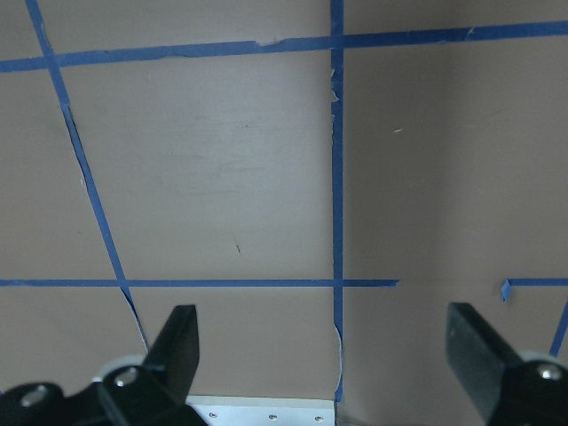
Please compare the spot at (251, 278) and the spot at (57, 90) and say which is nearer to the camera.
spot at (57, 90)
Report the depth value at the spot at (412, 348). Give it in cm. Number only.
47.6
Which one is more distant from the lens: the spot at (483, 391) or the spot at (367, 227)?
spot at (367, 227)
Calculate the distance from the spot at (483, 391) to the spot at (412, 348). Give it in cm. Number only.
38.5
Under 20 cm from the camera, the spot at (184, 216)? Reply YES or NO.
NO
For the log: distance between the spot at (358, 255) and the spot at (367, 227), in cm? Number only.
3.3
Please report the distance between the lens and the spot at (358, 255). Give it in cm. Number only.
41.8
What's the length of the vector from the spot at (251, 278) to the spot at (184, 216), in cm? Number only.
9.8
